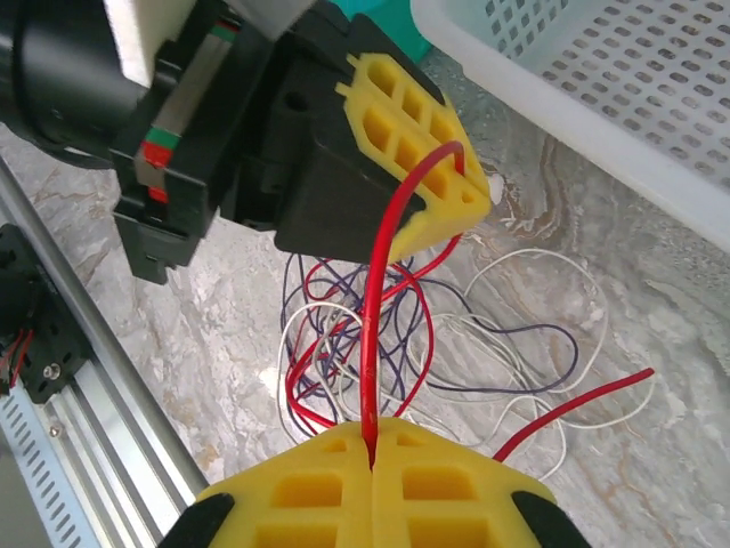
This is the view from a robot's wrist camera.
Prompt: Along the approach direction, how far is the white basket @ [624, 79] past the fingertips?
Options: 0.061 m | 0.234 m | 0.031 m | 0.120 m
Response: 0.234 m

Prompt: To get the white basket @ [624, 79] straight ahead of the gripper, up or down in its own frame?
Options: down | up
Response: up

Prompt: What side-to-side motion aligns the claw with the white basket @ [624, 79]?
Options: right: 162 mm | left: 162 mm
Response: right: 162 mm

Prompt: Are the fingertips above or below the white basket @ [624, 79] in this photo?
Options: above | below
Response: below

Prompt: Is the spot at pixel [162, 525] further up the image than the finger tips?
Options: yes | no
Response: no

